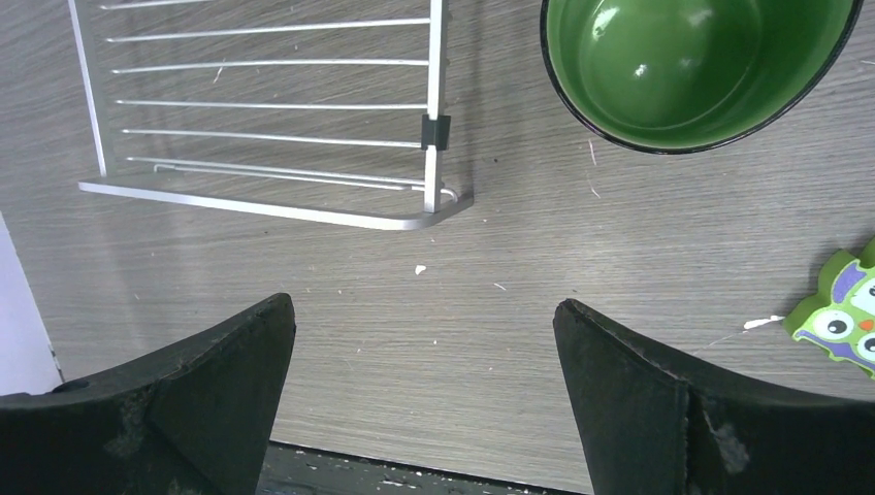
1. From the camera's view, the space between the owl block at [831, 320] and the green-lined mug lies on which side of the owl block at [831, 320], left or right?
left
2. If you removed whichever of the green-lined mug or the owl block at [831, 320] is further right in the image, which would remain?
the green-lined mug
3. Turn the image upside down: which of the owl block at [831, 320] or the green-lined mug would now appear higher?
the owl block
